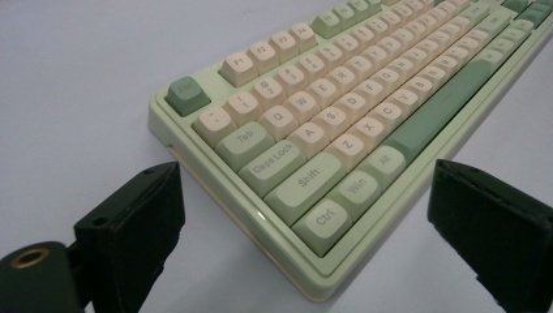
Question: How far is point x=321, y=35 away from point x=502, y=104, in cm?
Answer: ~15.0 cm.

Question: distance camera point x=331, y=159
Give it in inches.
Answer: ~5.6 in.

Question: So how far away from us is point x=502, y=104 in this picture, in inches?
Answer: ~8.6 in.

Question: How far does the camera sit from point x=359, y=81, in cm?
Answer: ~18.6 cm.

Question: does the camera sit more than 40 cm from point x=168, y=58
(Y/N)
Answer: N.

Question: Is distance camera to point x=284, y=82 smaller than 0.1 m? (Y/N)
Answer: N.

